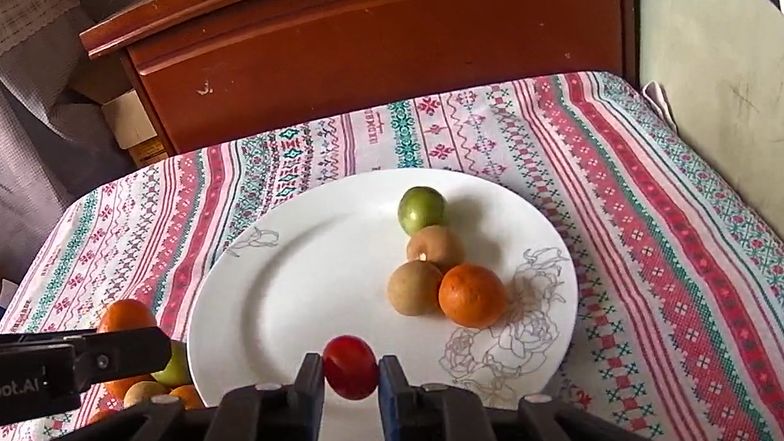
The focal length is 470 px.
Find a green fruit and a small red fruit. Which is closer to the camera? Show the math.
Green fruit: pixel (421, 210), depth: about 25.6 cm
Small red fruit: pixel (351, 368), depth: about 13.7 cm
Comparison: 13.7 < 25.6
Closer: small red fruit
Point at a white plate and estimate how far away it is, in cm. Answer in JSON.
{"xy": [290, 309], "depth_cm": 25.8}
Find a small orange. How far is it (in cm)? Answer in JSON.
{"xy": [471, 294], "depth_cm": 20.3}
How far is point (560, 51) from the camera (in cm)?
34.3
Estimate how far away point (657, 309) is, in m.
0.192
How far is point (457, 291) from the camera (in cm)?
20.7
